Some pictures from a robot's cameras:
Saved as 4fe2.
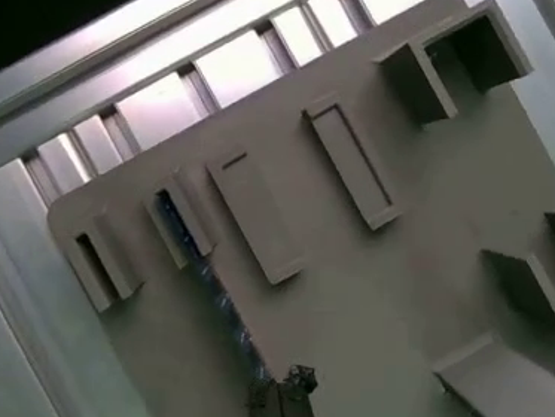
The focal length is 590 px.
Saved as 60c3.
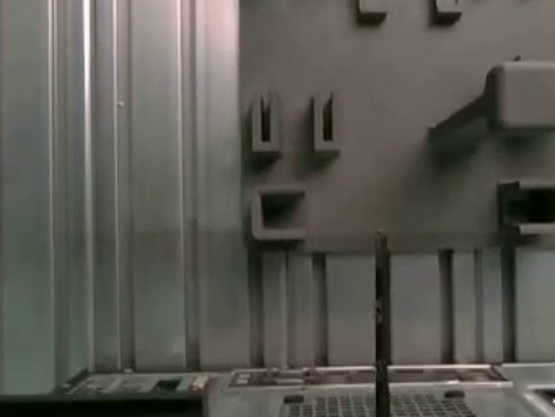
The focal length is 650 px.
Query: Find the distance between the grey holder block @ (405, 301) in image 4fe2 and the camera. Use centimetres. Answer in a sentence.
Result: I'd estimate 26.5 centimetres.
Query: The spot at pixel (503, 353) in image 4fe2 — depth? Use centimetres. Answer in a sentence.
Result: It's 25.2 centimetres away.
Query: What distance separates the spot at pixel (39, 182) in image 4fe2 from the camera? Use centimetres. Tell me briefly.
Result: Depth: 25.5 centimetres.
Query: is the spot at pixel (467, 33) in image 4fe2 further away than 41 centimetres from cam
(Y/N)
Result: N
